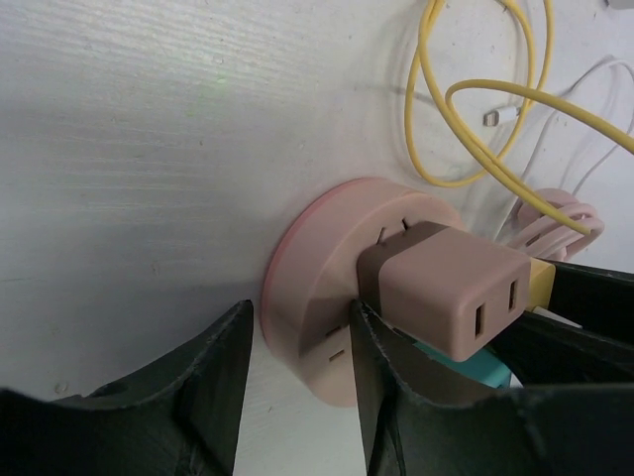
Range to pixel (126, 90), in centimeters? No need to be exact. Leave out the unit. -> 11
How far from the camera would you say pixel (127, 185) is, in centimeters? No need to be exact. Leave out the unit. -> 11
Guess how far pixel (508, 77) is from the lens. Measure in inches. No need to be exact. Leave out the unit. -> 8
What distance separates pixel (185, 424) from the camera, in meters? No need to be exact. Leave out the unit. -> 0.07
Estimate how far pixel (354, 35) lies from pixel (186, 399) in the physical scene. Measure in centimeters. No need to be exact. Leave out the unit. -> 13
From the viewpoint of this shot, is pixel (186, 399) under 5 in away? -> yes
